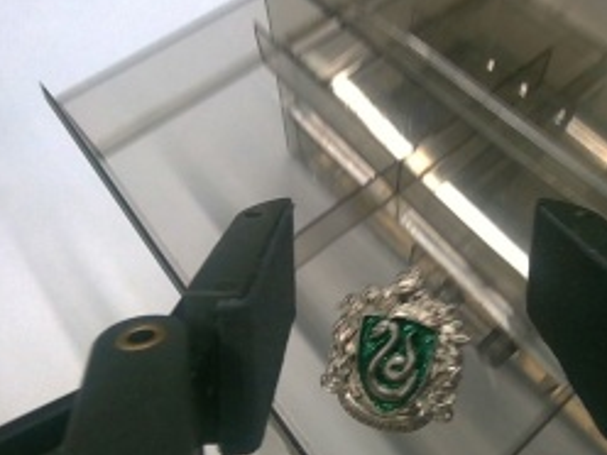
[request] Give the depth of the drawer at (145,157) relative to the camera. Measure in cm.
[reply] 26.5 centimetres
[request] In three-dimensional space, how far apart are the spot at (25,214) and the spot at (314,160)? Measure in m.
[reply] 0.133 metres
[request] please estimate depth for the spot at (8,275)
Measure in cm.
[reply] 23.9 centimetres
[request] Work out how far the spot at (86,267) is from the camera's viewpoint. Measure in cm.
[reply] 23.8 centimetres
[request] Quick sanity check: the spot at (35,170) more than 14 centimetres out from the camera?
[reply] yep
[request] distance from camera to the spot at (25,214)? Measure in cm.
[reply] 25.3 centimetres
